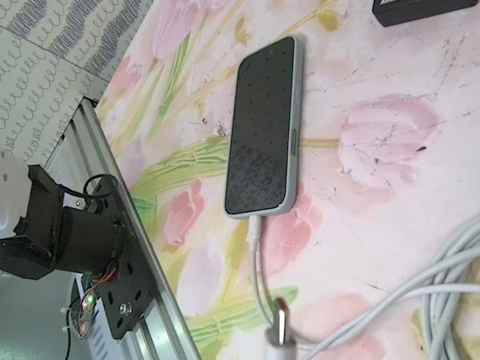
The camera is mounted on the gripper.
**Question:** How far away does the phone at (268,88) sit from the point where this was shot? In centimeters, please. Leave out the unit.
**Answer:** 35.7

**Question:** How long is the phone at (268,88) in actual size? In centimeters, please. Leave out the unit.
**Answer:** 15.0

